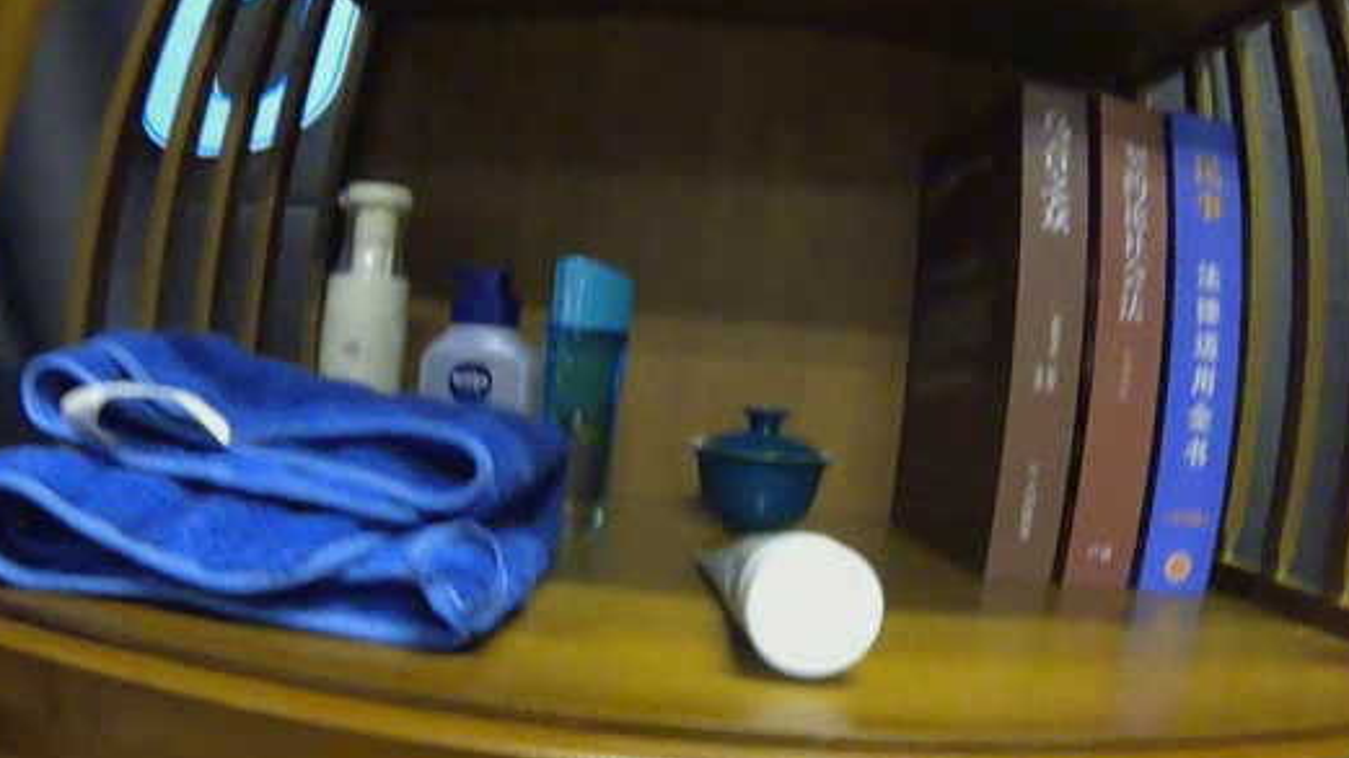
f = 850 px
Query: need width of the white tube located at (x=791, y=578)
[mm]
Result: That'd be about 38 millimeters.
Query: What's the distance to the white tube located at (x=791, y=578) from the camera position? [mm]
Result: Estimated at 218 millimeters.
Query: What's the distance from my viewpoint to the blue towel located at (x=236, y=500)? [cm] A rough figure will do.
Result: Somewhere near 20 centimeters.
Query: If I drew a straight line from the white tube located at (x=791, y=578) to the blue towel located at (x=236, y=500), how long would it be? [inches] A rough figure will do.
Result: Just about 6 inches.
